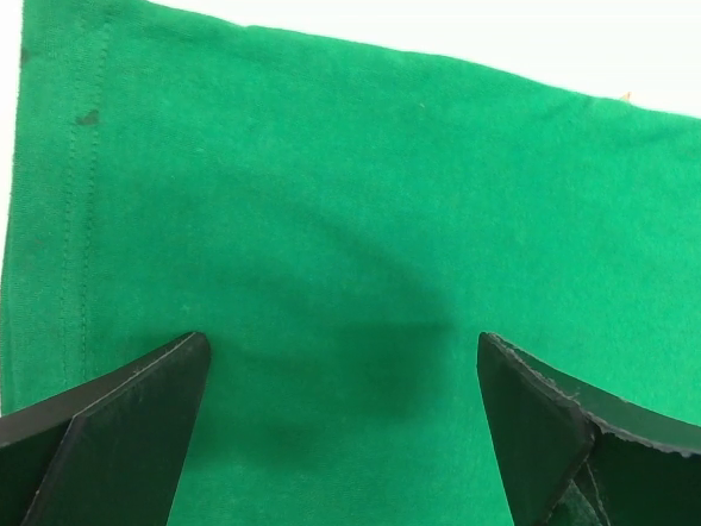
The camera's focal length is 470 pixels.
For the surface at (111, 179) and the surface at (501, 411), how much farther from the camera is the first? Reply in plain English.

Along the optical axis, the surface at (111, 179) lies beyond the surface at (501, 411) by 2.2cm.

For the surface at (363, 212) and the surface at (129, 465), how much farther from the camera is the first? Reply in plain English.

Along the optical axis, the surface at (363, 212) lies beyond the surface at (129, 465) by 5.7cm.

Please compute the straight-line distance between the surface at (418, 217) and the surface at (276, 275). Reply in plain English.

The 3D distance between the surface at (418, 217) and the surface at (276, 275) comes to 5.2cm.

Estimate depth: the surface at (276, 275). Reply in plain English.

The camera is separated from the surface at (276, 275) by 15.2cm.

Length of the straight line joining the surface at (111, 179) and the surface at (221, 187)? Reply in plain English.

Between the surface at (111, 179) and the surface at (221, 187), the distance is 3.2cm.

How far does the camera sit from the surface at (221, 187)? Reply in plain English.

The camera sees the surface at (221, 187) at a depth of 14.7cm.

is the surface at (418, 217) closer than 30cm to the camera
Reply YES or NO.

YES.

